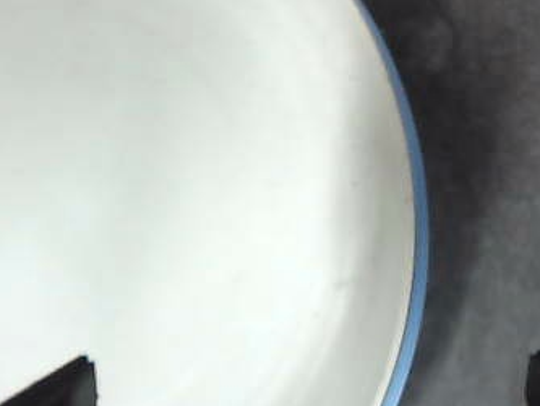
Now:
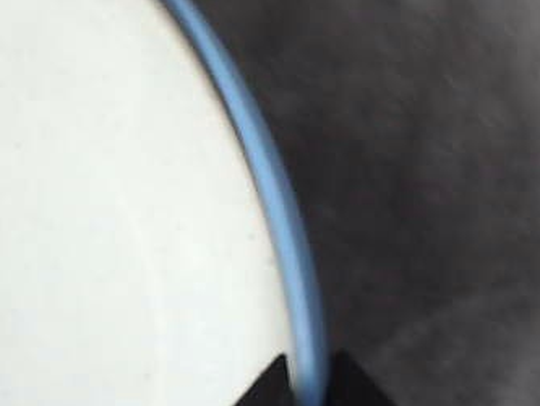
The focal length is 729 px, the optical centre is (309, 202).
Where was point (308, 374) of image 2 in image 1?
moved
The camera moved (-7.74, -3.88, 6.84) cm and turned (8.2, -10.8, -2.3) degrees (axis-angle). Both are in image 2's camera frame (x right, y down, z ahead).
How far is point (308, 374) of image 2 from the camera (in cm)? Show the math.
Match in image 1: it moved, so can't triangulate
Estimated depth ≈ 10.5 cm
